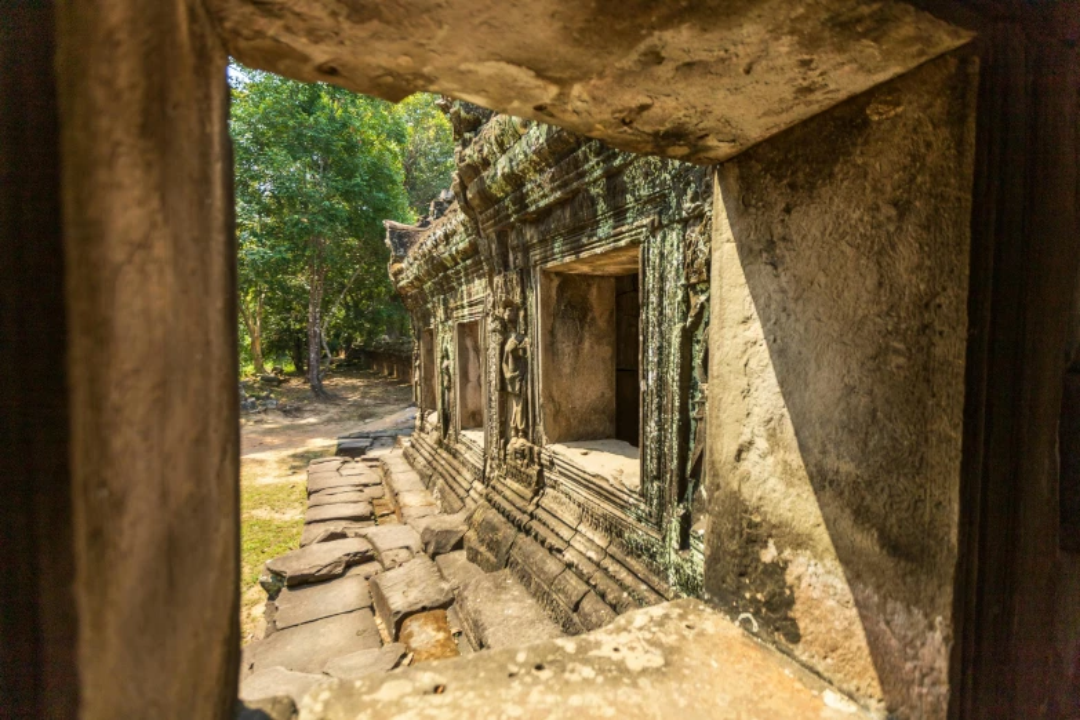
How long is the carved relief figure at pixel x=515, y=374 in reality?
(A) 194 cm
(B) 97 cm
B
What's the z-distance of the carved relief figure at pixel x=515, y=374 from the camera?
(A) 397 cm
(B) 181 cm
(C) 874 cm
A
